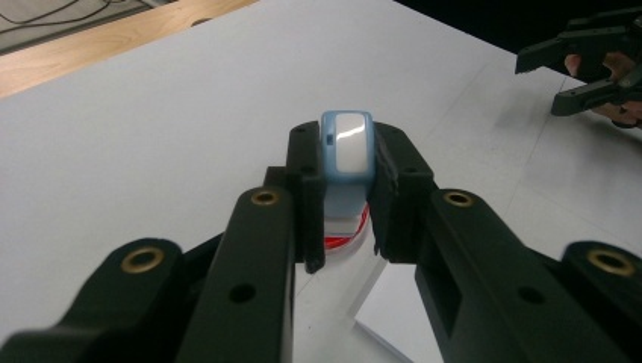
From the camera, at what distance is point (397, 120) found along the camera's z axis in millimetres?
331

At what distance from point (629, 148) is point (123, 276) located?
478 mm

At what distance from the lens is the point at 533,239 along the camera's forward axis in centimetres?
26.2

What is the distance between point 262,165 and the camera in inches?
10.61

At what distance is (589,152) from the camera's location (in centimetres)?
34.4

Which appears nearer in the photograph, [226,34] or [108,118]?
[108,118]

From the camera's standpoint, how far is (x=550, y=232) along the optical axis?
0.882 feet

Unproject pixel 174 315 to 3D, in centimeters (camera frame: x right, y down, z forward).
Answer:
(-2.7, 2.5, 6.0)

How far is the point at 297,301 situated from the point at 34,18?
6.141ft

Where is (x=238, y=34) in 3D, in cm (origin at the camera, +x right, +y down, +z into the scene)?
(-9.8, -17.4, 38.6)

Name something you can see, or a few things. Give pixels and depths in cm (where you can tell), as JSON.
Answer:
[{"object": "paper", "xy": [392, 318], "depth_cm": 19.7}, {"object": "red dish", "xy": [349, 230]}]

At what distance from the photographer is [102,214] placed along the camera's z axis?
0.223m

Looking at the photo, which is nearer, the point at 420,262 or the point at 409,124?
the point at 420,262

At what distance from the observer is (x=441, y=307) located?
7.4 cm

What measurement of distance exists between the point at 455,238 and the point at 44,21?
1928 millimetres

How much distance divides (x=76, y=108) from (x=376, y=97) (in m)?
0.278

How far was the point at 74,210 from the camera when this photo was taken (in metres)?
0.221

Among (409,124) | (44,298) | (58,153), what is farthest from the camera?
(409,124)
